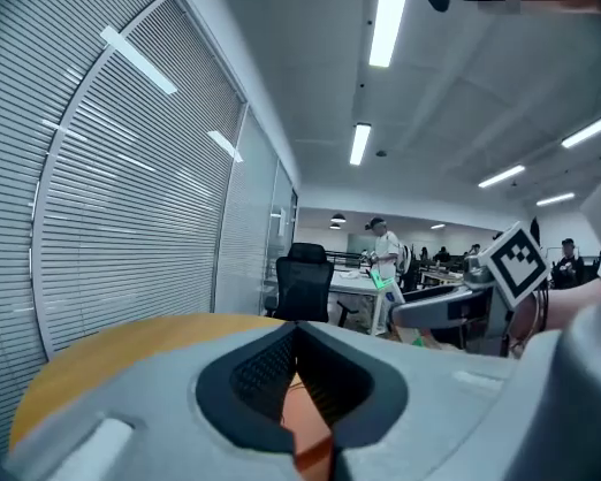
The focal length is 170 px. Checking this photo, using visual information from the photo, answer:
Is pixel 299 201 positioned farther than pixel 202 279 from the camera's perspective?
Yes

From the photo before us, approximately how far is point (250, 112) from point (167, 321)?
1819 mm

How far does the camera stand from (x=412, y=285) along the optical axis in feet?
9.647

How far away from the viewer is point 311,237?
5195mm

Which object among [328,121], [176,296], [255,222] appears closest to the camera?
[176,296]

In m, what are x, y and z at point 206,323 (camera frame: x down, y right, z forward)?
(0.379, -0.423, 0.687)

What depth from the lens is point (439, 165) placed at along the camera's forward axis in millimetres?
3701

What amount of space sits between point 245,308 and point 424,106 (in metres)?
4.204

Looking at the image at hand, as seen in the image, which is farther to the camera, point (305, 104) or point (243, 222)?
point (305, 104)

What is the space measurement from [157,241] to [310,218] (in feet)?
14.570

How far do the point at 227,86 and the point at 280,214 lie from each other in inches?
80.69

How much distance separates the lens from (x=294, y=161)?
3.473 metres

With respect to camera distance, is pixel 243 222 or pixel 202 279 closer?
pixel 202 279

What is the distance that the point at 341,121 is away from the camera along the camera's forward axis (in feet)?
9.545

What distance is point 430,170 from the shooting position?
156.80 inches

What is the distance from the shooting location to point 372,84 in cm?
204.4

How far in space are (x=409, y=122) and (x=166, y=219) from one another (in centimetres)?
405.3

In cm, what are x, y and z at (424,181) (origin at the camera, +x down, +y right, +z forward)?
(-161.5, 338.2, 402.0)

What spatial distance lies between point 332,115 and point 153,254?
3.431 meters

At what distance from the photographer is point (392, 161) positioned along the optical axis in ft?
13.100

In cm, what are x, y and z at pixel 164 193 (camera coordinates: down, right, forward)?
(-23.7, -69.7, 73.8)

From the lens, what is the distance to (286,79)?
2.042m

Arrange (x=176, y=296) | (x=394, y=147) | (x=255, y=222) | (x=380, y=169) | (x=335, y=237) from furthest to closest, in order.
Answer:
(x=335, y=237)
(x=380, y=169)
(x=394, y=147)
(x=255, y=222)
(x=176, y=296)
